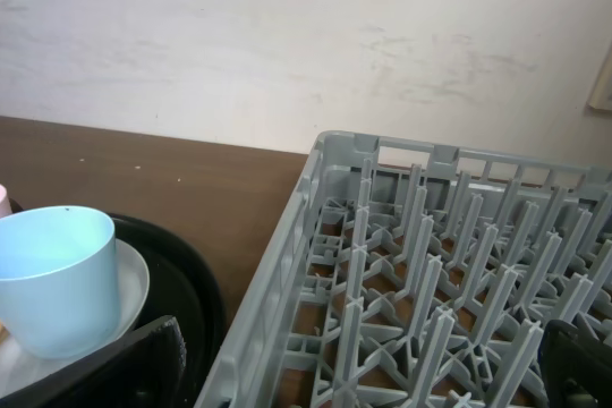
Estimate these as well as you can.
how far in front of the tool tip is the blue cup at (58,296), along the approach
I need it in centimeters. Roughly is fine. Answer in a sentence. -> The blue cup at (58,296) lies ahead of the gripper tips, along the gripper axis, by 10 cm.
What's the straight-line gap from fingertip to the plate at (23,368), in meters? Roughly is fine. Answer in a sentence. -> The plate at (23,368) sits 0.28 m from the gripper's fingertips.
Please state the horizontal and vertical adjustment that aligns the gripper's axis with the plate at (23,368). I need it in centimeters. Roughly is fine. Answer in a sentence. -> In the gripper's frame, pointing the fingers straight at the plate at (23,368) calls for a shift of 22 cm left and 13 cm down.
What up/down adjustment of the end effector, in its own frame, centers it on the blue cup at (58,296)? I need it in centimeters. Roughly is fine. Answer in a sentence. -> The TCP, moving up or down in the gripper frame to center on the blue cup at (58,296), needs to go 6 cm down.
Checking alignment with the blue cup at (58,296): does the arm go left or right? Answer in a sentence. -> From the hand's current position, the blue cup at (58,296) is to the left.
